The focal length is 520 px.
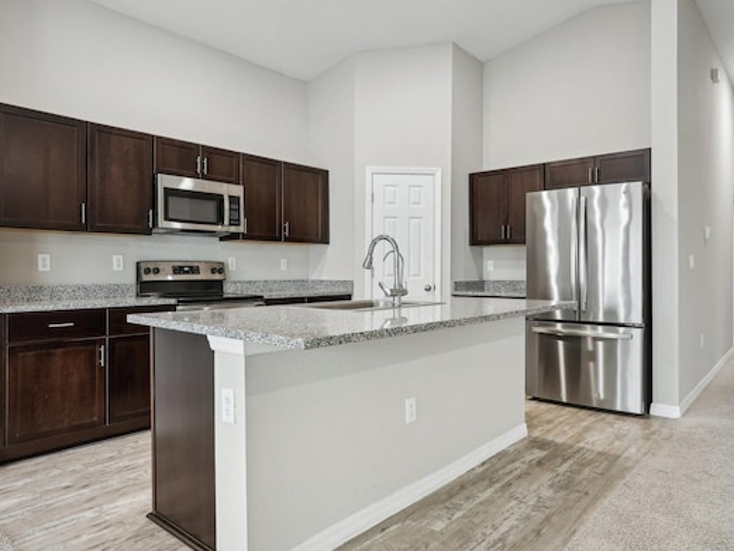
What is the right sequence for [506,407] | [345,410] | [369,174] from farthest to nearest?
[369,174] > [506,407] > [345,410]

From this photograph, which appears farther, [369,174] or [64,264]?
[369,174]

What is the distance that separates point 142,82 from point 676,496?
461cm

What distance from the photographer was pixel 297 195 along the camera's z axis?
5091 millimetres

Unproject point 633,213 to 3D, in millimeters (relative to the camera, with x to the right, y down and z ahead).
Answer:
(1973, -459, 3768)

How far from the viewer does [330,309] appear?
2.69 metres

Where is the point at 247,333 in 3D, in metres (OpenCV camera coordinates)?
(-0.37, 0.18, 1.62)

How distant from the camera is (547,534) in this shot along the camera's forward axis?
2.11m

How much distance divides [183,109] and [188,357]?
125 inches

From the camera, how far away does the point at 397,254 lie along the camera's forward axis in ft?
8.59

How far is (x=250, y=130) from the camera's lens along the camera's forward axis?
5099mm

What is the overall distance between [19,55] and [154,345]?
2622 mm

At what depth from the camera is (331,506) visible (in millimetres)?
2075

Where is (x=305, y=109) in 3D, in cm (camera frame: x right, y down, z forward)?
(-67, -181, 564)

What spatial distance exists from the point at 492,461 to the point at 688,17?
3.81m

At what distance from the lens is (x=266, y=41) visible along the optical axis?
481 centimetres

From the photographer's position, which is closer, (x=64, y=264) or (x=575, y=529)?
(x=575, y=529)

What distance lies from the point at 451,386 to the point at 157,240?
9.23 feet

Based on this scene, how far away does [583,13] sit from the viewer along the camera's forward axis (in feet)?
16.0

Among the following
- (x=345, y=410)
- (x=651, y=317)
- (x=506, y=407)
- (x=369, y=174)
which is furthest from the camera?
(x=369, y=174)

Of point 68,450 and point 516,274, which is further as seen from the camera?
point 516,274

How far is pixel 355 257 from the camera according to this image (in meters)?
5.13

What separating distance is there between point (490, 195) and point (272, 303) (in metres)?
2.42
